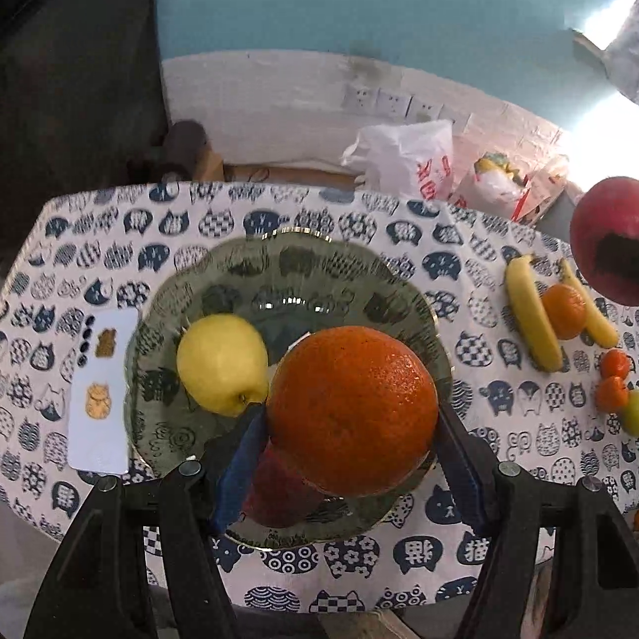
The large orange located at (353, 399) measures 5.9 cm across.
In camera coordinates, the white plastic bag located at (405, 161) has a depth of 62.6 cm.
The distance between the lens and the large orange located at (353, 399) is 9.5 cm.
